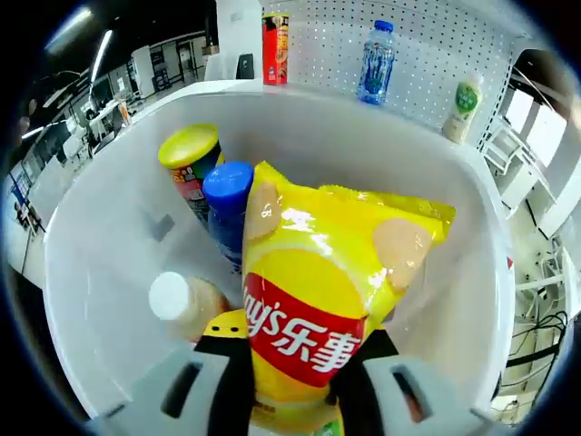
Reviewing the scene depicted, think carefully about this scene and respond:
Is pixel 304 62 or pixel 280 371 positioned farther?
pixel 304 62

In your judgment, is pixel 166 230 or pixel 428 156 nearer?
pixel 428 156

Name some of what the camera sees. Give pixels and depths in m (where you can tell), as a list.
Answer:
- can (188, 163): 0.149 m
- yellow chip bag (318, 299): 0.059 m
- white basket (91, 263)

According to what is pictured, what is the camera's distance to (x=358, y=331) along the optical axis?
2.10 inches

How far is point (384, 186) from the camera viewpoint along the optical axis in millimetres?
169

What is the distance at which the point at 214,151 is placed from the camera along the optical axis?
0.533ft

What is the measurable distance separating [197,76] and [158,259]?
6694mm

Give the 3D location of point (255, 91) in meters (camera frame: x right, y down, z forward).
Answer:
(-0.104, -0.307, 0.380)

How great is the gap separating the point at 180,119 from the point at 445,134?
0.508 m

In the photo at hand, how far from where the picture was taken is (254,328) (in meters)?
0.065

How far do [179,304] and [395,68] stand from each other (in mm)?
566

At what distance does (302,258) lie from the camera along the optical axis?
6.8 centimetres

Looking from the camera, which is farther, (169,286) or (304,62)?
(304,62)

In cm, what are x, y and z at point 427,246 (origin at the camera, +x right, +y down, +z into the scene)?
(5.8, 1.3, 7.2)

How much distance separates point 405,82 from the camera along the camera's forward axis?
323mm

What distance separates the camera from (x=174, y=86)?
3.945 metres

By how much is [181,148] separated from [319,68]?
0.464 metres

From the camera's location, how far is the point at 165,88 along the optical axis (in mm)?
4056
